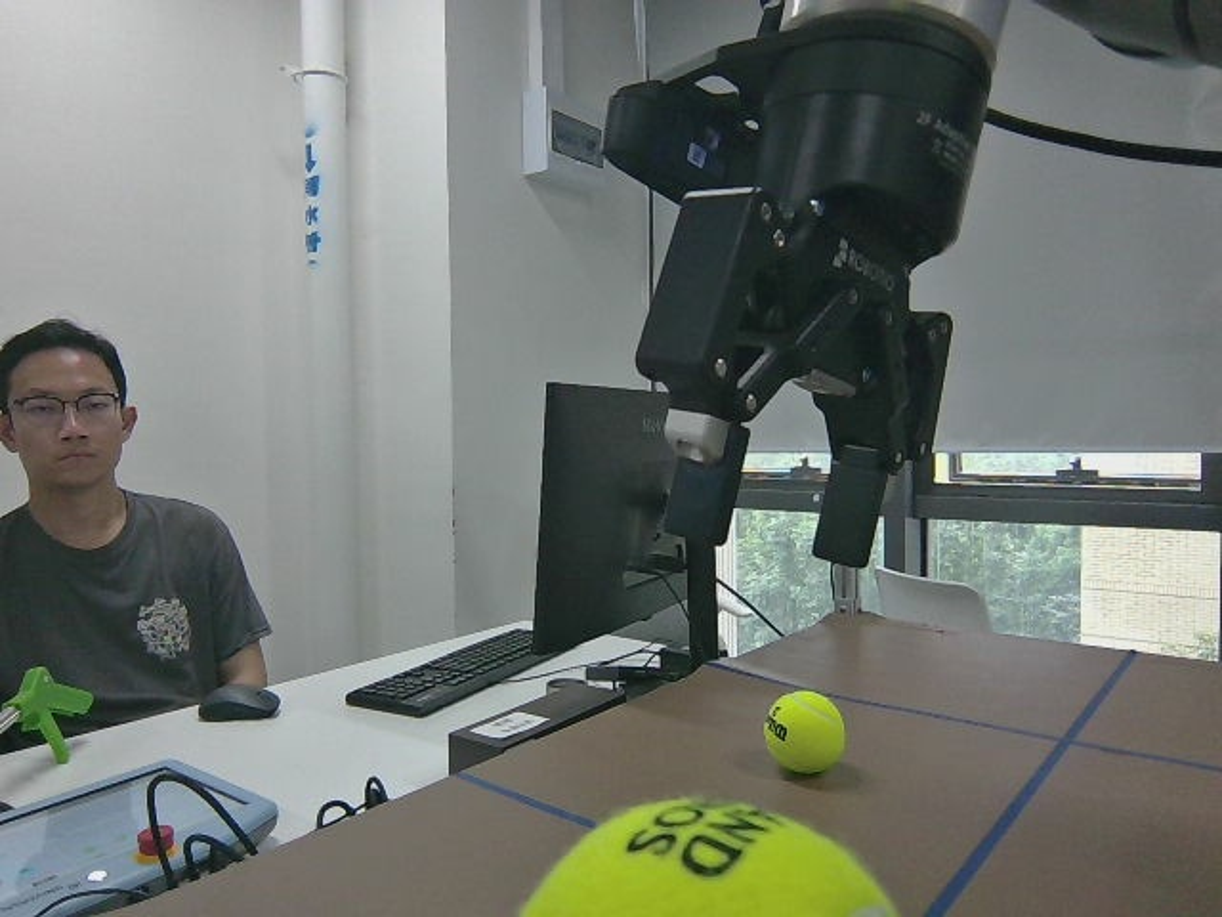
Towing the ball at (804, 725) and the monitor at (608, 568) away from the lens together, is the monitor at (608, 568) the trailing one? no
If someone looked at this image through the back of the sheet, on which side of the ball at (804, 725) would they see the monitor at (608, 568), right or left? right
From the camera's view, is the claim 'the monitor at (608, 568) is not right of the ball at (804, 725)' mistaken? no
